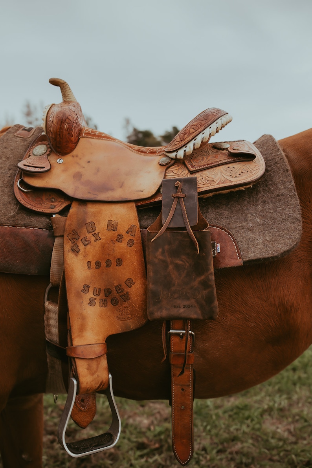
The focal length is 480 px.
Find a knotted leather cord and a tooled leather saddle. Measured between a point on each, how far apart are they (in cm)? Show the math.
Knotted leather cord: pixel (184, 215), depth ≈ 120.5 cm
Tooled leather saddle: pixel (129, 255), depth ≈ 124.0 cm
Gap across the image ≈ 17.5 cm
Depth gap = 124.0 - 120.5 = 3.5 cm
Straight-line distance = sqrt(gap across the image^2 + depth gap^2) = sqrt(17.5^2 + 3.5^2) = 17.8 cm
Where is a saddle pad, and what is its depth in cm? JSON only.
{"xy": [256, 209], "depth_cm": 127.6}
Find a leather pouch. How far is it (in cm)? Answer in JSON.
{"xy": [180, 271], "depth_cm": 121.1}
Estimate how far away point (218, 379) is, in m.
1.32
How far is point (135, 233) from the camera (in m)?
1.25
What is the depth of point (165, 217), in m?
1.22
